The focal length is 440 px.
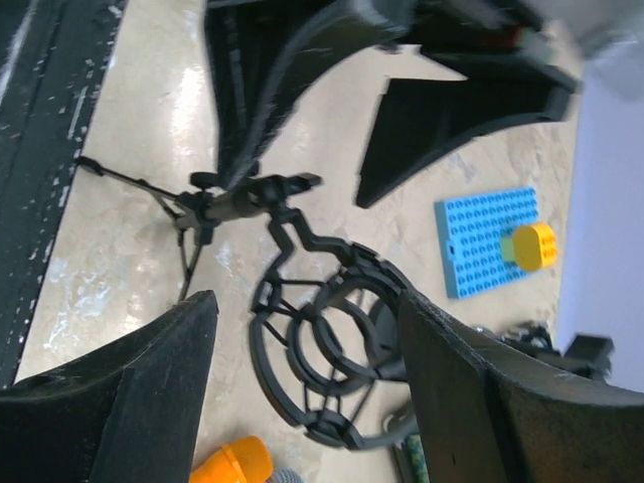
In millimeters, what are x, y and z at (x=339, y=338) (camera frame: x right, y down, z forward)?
(19, 107, 483)

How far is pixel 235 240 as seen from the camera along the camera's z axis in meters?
0.43

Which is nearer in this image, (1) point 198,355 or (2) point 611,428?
(2) point 611,428

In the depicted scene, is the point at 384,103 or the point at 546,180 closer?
the point at 384,103

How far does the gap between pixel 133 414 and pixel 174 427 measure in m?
0.03

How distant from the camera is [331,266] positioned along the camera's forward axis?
19.04 inches

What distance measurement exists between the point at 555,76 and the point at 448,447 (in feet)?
0.51

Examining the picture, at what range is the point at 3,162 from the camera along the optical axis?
325 millimetres

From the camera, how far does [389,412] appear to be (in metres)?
0.52

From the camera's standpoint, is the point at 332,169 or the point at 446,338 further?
the point at 332,169

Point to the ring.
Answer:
(329,352)

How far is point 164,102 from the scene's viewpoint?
39.6 cm

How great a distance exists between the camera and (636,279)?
655 mm

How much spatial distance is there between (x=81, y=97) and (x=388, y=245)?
1.152 feet

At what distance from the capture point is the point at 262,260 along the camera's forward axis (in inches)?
17.28

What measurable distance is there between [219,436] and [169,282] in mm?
154

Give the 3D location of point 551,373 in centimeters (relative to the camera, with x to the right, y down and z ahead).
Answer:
(4.1, 2.4, 7.8)

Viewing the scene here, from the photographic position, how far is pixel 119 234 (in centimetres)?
37.0
